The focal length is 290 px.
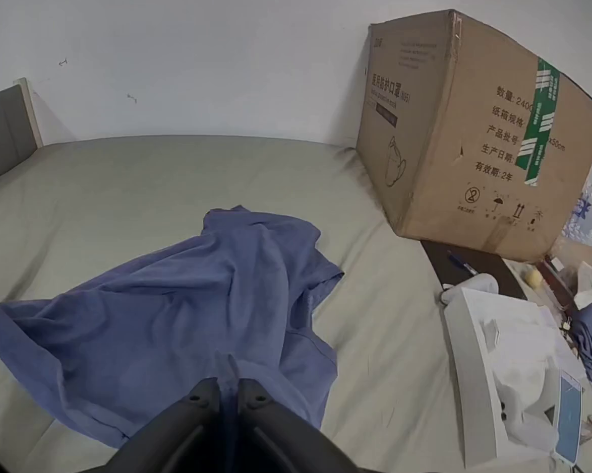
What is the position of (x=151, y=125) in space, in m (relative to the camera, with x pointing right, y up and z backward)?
(-0.592, 0.494, -1.065)

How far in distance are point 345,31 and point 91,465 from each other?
129.2 centimetres

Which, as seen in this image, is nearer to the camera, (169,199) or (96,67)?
(169,199)

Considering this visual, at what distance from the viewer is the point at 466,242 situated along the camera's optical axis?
26.03 inches

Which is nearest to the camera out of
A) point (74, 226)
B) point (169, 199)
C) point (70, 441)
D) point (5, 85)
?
point (70, 441)

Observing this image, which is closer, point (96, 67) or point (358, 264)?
point (358, 264)

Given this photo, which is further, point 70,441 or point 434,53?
point 434,53

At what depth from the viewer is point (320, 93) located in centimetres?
103.1

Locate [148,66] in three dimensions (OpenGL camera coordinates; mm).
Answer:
(-541, 703, -915)

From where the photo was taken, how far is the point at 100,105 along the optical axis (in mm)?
979

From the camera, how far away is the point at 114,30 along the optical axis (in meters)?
0.80

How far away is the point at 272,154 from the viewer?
95.7 centimetres

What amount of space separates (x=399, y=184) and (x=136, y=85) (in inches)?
41.25

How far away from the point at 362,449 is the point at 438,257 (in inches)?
18.07

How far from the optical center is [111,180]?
0.71m

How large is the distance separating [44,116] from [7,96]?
0.789 feet

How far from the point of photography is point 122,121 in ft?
3.41

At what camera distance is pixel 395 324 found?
1.458 ft

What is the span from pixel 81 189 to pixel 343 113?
3.159 feet

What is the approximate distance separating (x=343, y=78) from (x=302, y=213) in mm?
662

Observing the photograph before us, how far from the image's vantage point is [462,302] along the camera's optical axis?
1.414 feet

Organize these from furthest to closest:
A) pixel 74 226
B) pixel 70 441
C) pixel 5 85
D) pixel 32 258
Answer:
1. pixel 5 85
2. pixel 74 226
3. pixel 32 258
4. pixel 70 441

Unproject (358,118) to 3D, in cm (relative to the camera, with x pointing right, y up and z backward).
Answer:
(26.3, 46.6, -108.6)
